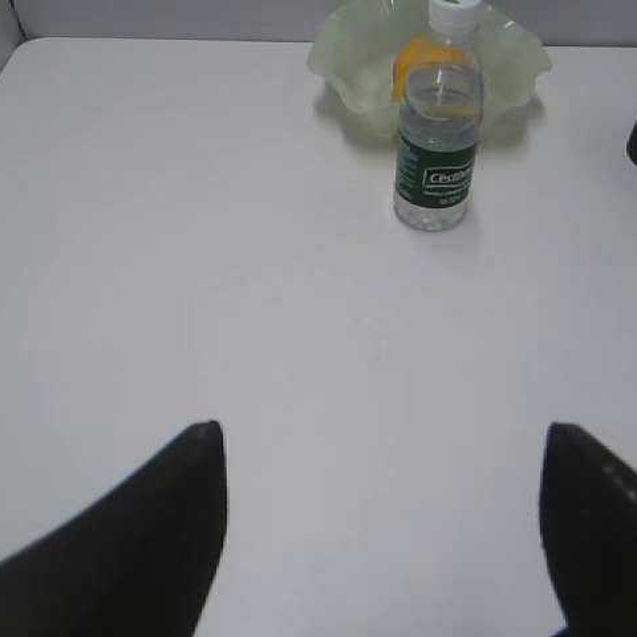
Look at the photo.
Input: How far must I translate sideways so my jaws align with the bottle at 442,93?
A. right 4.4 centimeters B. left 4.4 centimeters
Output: A. right 4.4 centimeters
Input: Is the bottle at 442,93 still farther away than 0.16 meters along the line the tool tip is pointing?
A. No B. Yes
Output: B. Yes
